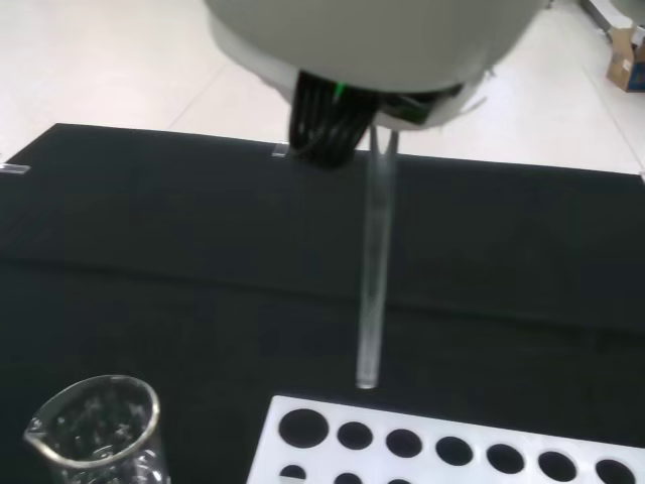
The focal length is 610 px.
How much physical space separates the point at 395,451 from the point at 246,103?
2.42 metres

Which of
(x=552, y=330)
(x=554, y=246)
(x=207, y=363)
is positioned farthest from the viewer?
(x=554, y=246)

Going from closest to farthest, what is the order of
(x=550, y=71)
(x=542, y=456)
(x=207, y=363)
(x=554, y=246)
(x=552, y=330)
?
1. (x=542, y=456)
2. (x=207, y=363)
3. (x=552, y=330)
4. (x=554, y=246)
5. (x=550, y=71)

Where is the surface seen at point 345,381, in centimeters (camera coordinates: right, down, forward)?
(1.6, 11.5, 50.9)

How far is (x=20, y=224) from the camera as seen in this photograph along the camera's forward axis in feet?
2.28

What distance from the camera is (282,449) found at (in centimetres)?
35.0

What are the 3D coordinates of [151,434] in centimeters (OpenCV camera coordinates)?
(-9.8, 10.8, 35.0)

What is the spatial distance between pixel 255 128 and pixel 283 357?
6.543 ft

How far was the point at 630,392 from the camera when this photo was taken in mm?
508

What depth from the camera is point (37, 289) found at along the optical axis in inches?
23.66

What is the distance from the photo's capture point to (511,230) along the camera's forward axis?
2.315 ft

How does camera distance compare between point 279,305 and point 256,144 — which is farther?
point 256,144

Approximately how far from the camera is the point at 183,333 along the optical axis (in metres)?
0.55

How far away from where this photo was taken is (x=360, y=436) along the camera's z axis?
0.36m

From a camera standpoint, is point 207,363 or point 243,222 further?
point 243,222

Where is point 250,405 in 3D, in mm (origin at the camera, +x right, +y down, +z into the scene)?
(-59, 129, 486)

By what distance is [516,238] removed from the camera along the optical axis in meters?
0.69

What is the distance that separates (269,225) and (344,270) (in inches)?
4.70

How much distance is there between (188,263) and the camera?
640mm

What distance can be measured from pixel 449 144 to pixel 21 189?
1.95 meters

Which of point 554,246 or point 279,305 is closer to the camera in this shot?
point 279,305

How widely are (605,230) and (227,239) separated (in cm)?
42.9

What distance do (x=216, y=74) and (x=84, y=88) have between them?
0.58 meters
